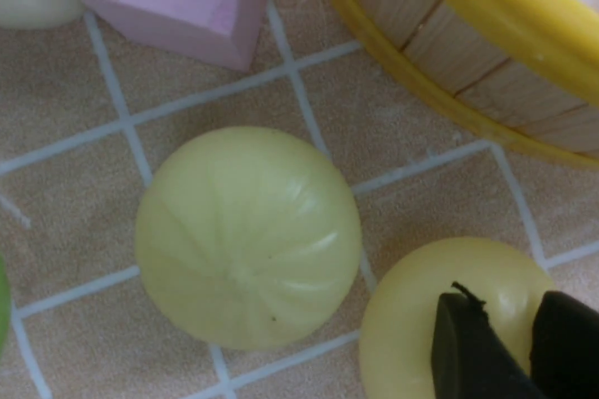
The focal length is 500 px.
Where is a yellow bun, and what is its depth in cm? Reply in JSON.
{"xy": [248, 226], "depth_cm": 10.5}
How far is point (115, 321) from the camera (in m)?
0.140
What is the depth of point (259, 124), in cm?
14.3
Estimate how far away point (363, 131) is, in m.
0.144
